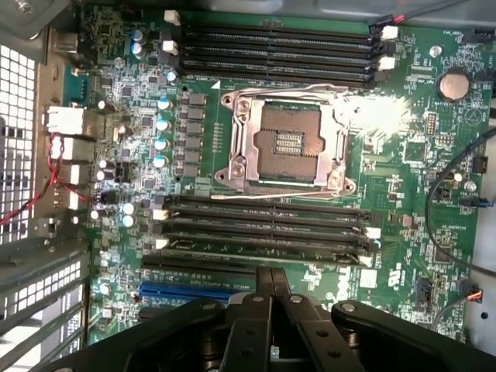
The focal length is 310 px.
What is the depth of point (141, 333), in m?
0.086
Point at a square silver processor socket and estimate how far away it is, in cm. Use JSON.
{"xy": [287, 148], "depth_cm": 22.2}
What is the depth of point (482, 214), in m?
0.220
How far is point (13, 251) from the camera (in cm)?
18.2
